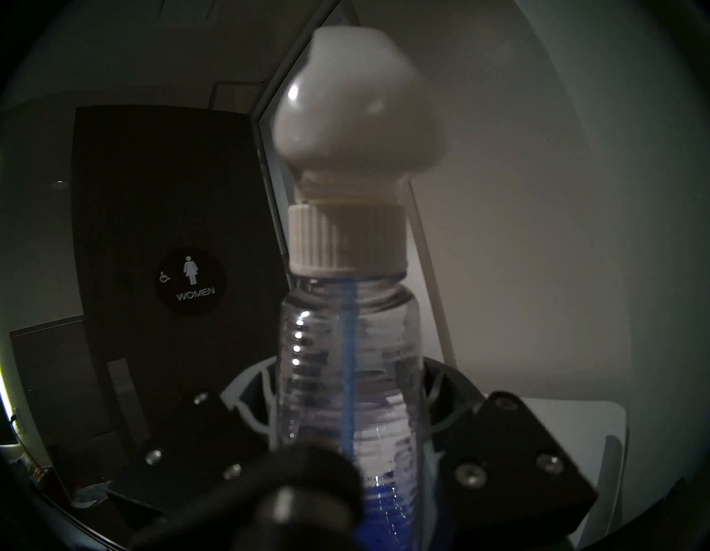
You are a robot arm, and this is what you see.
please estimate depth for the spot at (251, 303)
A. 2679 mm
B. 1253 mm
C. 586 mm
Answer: B. 1253 mm
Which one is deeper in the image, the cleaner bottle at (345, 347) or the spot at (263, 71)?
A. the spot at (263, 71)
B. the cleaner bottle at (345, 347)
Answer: A. the spot at (263, 71)
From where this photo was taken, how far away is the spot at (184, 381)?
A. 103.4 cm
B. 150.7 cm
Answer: A. 103.4 cm
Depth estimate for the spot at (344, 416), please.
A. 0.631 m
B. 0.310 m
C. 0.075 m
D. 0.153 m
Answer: C. 0.075 m
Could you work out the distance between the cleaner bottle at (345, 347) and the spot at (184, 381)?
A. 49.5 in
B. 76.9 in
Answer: A. 49.5 in
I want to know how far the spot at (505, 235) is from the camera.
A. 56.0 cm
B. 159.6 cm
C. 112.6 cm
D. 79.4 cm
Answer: A. 56.0 cm
